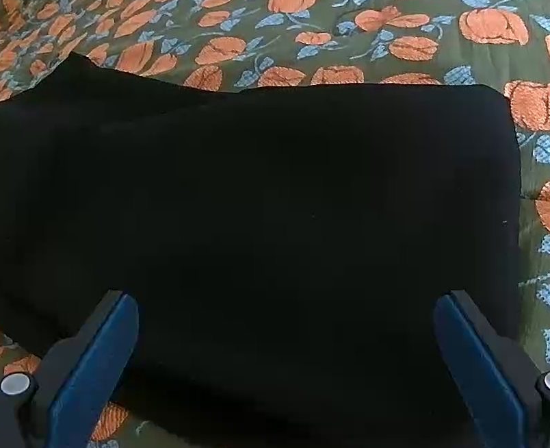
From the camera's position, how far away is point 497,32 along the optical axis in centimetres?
21.3

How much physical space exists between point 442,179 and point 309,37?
16.9 cm

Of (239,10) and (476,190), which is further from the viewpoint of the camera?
(239,10)

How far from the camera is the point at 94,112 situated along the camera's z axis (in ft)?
0.966

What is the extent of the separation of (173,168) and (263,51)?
0.390 feet

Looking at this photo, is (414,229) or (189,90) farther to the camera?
(189,90)

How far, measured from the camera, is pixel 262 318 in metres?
0.159

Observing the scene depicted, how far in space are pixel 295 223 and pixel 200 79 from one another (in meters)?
0.161

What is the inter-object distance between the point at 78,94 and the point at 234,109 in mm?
181

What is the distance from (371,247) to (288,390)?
2.41 inches

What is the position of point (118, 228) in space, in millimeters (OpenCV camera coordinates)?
(-84, 4, 216)

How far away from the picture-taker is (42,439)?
60 millimetres

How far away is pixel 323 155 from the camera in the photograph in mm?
187

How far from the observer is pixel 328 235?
0.549 ft

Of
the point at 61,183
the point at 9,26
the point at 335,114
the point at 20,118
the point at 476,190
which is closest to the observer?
the point at 476,190

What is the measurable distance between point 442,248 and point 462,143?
0.050m

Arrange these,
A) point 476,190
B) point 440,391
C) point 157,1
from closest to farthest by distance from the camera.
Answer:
point 440,391
point 476,190
point 157,1

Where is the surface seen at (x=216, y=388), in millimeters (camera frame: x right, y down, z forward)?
(-22, 61, 148)

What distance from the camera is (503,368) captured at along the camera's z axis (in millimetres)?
75

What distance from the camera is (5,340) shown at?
0.238 metres

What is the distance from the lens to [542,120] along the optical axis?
0.174 metres

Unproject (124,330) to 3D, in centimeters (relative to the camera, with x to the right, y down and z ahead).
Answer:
(-3.9, 2.9, 10.4)

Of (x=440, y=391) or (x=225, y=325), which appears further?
(x=225, y=325)
